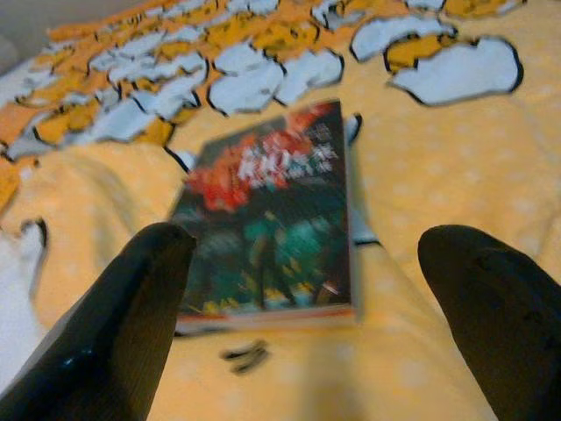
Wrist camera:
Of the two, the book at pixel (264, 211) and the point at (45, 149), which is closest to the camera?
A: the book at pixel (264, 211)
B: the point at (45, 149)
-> A
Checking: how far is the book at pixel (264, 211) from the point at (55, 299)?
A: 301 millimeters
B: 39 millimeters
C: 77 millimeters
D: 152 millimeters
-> D
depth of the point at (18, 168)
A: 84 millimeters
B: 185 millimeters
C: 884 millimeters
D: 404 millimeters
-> D
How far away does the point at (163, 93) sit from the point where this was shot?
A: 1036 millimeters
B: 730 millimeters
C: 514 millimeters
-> C
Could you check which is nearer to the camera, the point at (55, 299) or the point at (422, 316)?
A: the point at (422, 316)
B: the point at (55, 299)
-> A
